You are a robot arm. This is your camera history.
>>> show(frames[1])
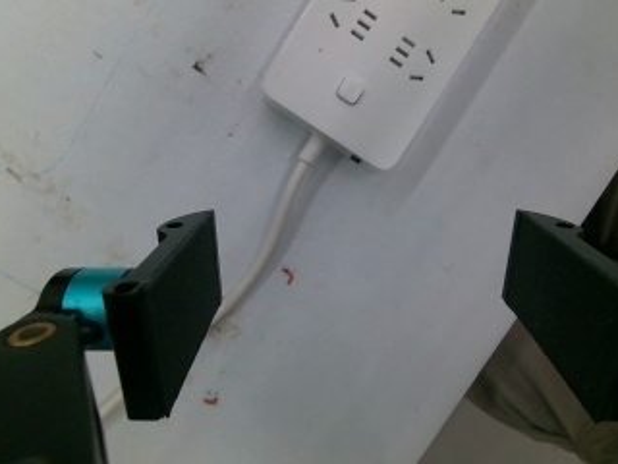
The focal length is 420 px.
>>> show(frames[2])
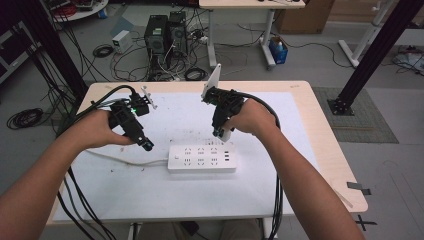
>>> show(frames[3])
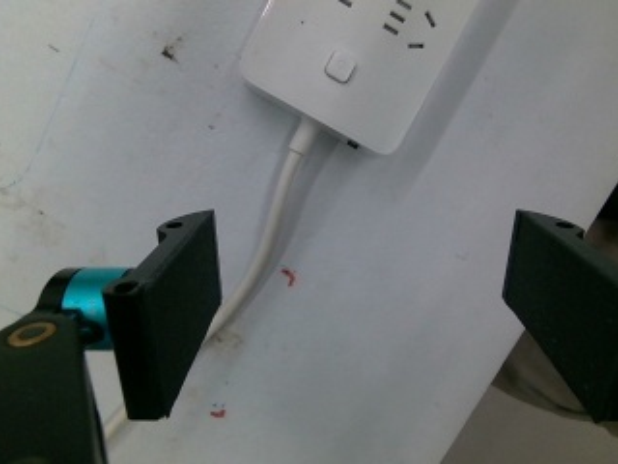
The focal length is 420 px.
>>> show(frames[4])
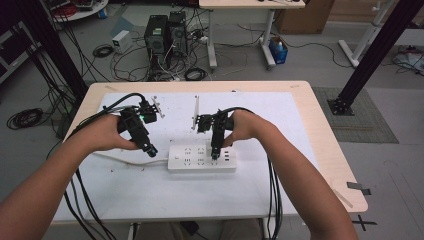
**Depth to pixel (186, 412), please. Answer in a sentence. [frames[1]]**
Pixel (186, 412) lies at roughly 27.4 cm from the camera.

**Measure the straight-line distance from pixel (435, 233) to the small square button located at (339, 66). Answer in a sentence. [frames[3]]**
Measured in 3D, the distance from pixel (435, 233) to the small square button located at (339, 66) is 10.8 cm.

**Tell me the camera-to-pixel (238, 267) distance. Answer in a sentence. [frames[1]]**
Seen from the camera, pixel (238, 267) lies at a depth of 26.4 cm.

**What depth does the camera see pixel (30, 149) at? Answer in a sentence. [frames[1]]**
The distance from the camera to pixel (30, 149) is 25.3 cm.

